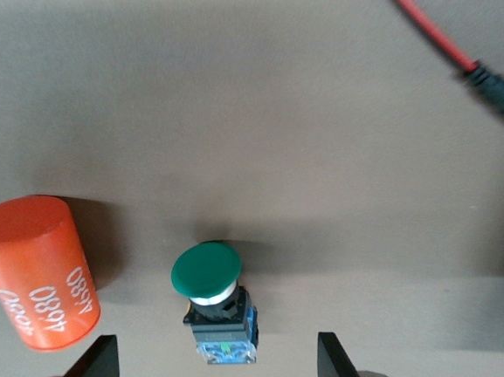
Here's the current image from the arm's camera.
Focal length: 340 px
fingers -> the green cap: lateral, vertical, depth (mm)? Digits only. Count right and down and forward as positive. -8, -30, +22
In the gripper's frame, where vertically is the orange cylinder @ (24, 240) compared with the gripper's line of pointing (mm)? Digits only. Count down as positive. -49
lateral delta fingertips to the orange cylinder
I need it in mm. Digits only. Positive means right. -94
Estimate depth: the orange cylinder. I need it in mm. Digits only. 161
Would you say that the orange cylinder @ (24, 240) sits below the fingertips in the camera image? no
